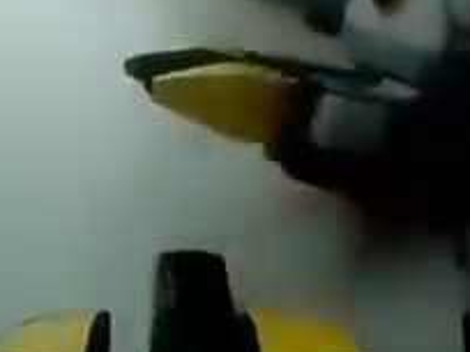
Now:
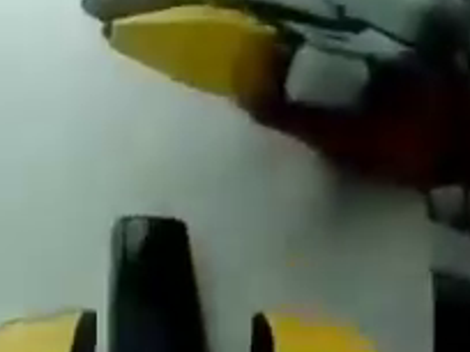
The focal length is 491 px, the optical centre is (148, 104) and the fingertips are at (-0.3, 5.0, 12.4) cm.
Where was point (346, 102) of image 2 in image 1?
[368, 145]
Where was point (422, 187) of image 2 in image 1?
[452, 233]
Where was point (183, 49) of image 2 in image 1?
[215, 100]
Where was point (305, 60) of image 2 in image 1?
[327, 107]
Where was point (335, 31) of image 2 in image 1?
[354, 80]
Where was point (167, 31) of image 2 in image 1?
[199, 83]
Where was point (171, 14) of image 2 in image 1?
[204, 70]
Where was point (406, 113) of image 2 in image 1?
[425, 153]
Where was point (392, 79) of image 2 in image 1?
[409, 119]
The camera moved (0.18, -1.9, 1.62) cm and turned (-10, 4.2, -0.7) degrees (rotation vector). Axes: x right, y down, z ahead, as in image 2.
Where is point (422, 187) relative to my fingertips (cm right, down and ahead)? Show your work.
Same point in image 1: (452, 233)
Lens distortion: too large to triangulate
Estimated depth ≈ 26.4 cm
Right of the camera ≈ 16.8 cm
Down from the camera ≈ 5.1 cm
Offset = (right, down, depth) - fingertips = (16.8, 5.1, 26.4) - (-0.3, 5.0, 12.4) = (17.1, 0.1, 14.0) cm
If I closed now, would that point be between the fingertips? no
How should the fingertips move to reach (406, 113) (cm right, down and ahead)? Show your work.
Same point in image 1: (425, 153)
Lens distortion: too large to triangulate
Estimated depth ≈ 22.9 cm
Right of the camera ≈ 13.4 cm
Down from the camera ≈ 0.5 cm
Offset = (right, down, depth) - fingertips = (13.4, 0.5, 22.9) - (-0.3, 5.0, 12.4) = (13.7, -4.5, 10.5) cm
If I closed now, would that point be between the fingertips? no
